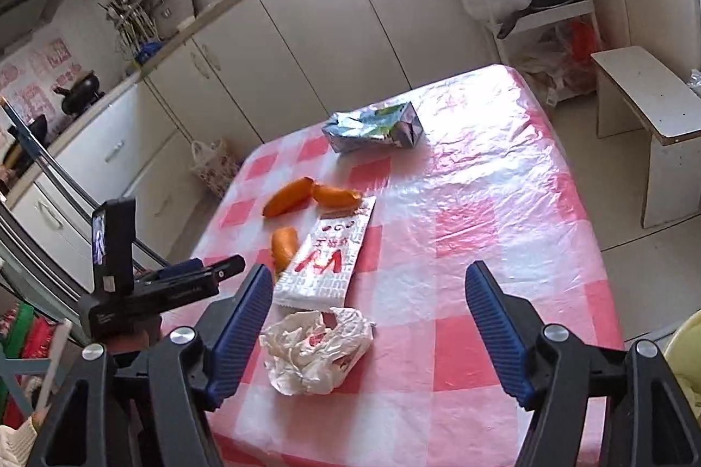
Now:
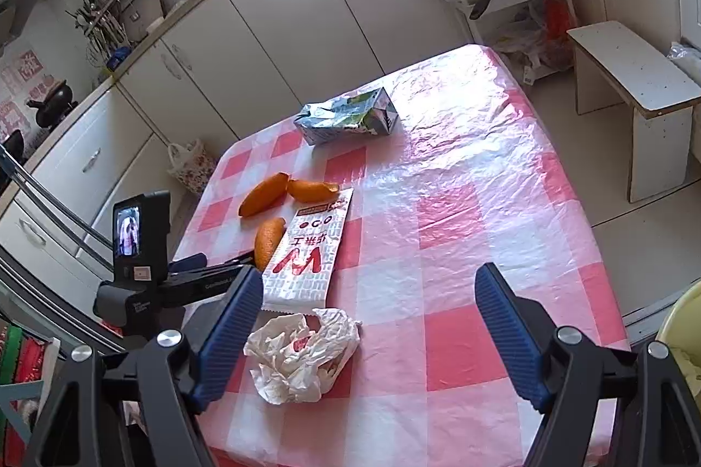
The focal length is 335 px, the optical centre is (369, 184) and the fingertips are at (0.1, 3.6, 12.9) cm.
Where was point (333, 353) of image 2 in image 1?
[347, 349]
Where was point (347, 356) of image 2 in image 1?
[360, 354]
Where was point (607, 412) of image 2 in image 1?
[599, 423]
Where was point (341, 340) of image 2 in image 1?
[356, 337]
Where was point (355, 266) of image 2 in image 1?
[374, 270]
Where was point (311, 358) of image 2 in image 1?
[326, 352]
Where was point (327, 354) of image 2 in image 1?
[342, 350]
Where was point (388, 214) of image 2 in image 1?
[407, 223]
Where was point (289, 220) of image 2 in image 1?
[312, 223]
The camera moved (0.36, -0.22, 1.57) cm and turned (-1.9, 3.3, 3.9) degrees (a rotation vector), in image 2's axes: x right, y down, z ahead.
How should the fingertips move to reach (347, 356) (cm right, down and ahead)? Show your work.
Match in image 1: (360, 354)
Lens distortion: large, but it has little effect on this depth
Corrected for the turn = (360, 354) rotated by (1.9, -3.3, -3.9) degrees = (352, 341)
Parallax in y = 341 - 356 = -15 px
Pixels from centre = 341 - 184 = 157 px
Depth = (focal length * move down - pixels from centre * move ahead) / parallax = (335 * (-0.22) - 157 * 1.57) / (-15) = (-73.7 - 246.49) / (-15) = -320.19 / (-15) = 21.3 cm
Right of the camera ≈ -1.5 cm
Down from the camera ≈ 12.1 cm
From the fingertips = (right, down, depth) - fingertips = (-1.5, 12.1, 21.3) - (0.1, 3.6, 12.9) = (-1.6, 8.5, 8.4) cm
If I closed now, would that point be between the fingertips? no
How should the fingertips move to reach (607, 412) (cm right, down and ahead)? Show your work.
Match in image 1: (599, 423)
Lens distortion: too large to triangulate
Estimated depth ≈ 11.3 cm
Right of the camera ≈ 12.8 cm
Down from the camera ≈ 12.3 cm
From the fingertips = (right, down, depth) - fingertips = (12.8, 12.3, 11.3) - (0.1, 3.6, 12.9) = (12.7, 8.7, -1.6) cm
If I closed now, would that point be between the fingertips? no
